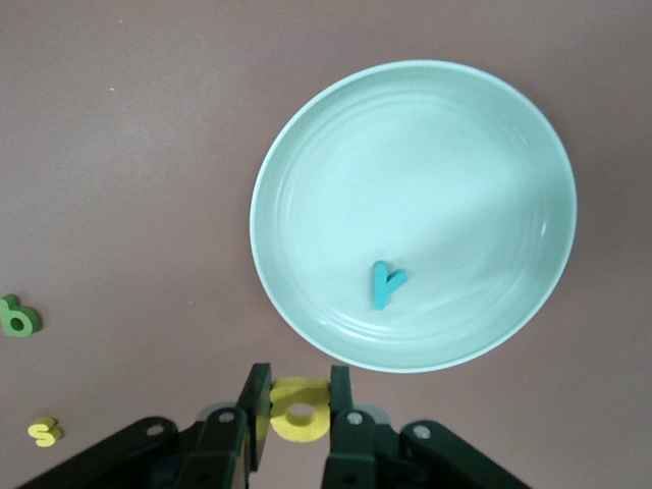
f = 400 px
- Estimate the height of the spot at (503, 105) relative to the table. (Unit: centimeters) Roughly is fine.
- It's 2 centimeters up.
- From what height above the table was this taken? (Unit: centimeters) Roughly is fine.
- It's 26 centimeters up.
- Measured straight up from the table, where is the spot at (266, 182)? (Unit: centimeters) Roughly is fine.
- Its height is 2 centimeters.
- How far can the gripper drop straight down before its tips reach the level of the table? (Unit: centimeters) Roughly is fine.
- The tips are 12 centimeters up.
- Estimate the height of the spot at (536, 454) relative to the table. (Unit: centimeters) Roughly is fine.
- It's 0 centimeters up.
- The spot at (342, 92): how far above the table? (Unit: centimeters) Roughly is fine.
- It's 2 centimeters up.
